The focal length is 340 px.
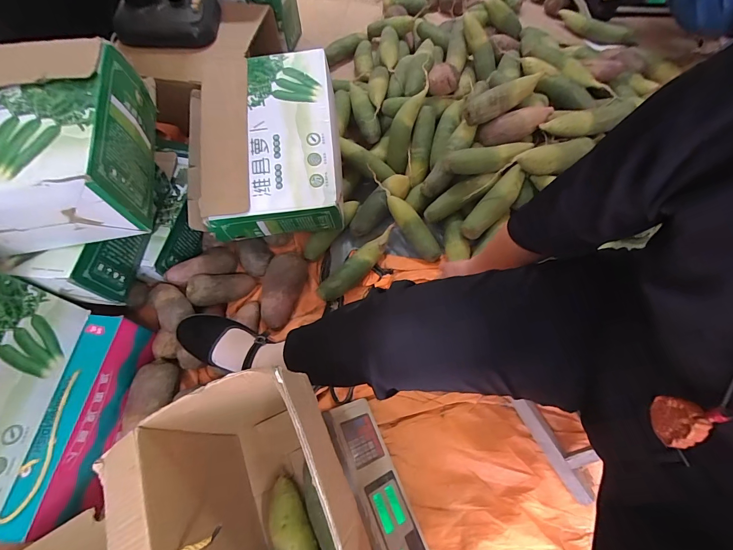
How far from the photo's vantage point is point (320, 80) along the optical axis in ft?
2.27

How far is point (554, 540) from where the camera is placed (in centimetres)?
56.6

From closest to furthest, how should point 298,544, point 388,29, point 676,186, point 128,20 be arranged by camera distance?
point 676,186 < point 298,544 < point 128,20 < point 388,29

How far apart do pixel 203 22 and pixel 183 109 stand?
0.752 feet

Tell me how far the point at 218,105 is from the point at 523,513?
95.9 centimetres

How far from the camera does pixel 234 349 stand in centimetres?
60.9

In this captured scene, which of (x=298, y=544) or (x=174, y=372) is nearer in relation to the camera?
(x=298, y=544)

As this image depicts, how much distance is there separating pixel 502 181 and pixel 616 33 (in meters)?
0.91

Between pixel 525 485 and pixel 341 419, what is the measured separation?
0.34m

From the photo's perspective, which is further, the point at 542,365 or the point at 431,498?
the point at 431,498

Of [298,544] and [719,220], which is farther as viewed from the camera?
[298,544]

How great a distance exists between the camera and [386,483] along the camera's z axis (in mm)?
586

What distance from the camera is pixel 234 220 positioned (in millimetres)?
655

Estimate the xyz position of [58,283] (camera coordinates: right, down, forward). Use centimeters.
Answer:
(-48.5, 1.3, 53.5)

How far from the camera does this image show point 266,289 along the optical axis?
717mm

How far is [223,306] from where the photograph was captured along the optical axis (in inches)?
28.99

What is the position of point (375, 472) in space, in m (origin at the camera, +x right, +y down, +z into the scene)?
(0.016, 0.339, 0.584)

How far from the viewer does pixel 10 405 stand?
50.0cm

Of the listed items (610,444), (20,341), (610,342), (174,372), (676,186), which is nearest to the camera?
(676,186)

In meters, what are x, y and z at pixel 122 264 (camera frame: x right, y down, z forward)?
(-0.442, -0.020, 0.613)

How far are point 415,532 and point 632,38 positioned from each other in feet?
5.27

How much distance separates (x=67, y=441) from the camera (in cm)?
54.3

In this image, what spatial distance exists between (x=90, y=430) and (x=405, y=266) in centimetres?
66.3
